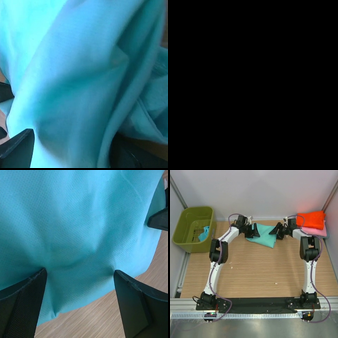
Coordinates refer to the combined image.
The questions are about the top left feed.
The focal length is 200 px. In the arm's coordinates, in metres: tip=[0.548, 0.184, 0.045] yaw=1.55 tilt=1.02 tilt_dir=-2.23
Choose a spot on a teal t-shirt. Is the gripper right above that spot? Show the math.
Teal t-shirt: pixel (62, 65)
Spot straight below the gripper: (69, 133)
Offset right in the image ≈ 0.018 m (measured parallel to the ground, though from here the point appears left of the landing spot)
Offset up in the image ≈ 0.054 m
Image right, in the arm's axes = (cos(yaw), sin(yaw)) = (cos(1.55), sin(1.55)) = (0.021, 1.000)
Image up, in the arm's axes = (-sin(yaw), cos(yaw)) = (-1.000, 0.021)
Move = offset right · image right + offset up · image up = 0.018 · (0.021, 1.000) + 0.054 · (-1.000, 0.021) = (-0.054, 0.019) m
New position = tip + move = (0.548, 0.184) + (-0.054, 0.019) = (0.494, 0.203) m
Distance to move = √((-0.054)² + 0.019²) = 0.057 m
Lined up (within 0.02 m)? 0.057 ≥ 0.02, so no
